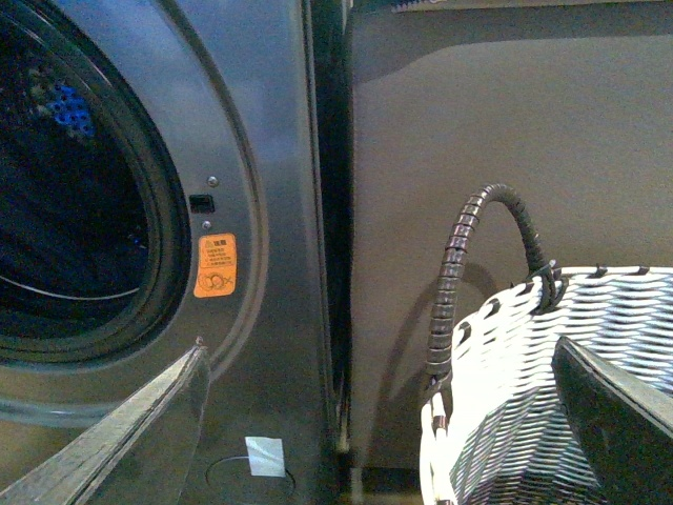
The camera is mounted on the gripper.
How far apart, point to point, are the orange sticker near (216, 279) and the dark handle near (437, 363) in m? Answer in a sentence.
Going straight from the orange sticker near (216, 279) to the dark handle near (437, 363) covers 0.21 m.
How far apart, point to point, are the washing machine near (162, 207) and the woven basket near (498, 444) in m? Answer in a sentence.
Going straight from the washing machine near (162, 207) to the woven basket near (498, 444) covers 0.36 m.
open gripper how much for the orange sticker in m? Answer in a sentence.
A gripper closing on the orange sticker needs an opening of about 0.03 m.
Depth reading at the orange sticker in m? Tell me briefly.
The scene depth at the orange sticker is 0.35 m.
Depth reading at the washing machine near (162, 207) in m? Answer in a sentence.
The washing machine near (162, 207) appears at a camera distance of 0.33 m.
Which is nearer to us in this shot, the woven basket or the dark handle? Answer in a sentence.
Checking the woven basket against the dark handle, the one with less depth is the dark handle.
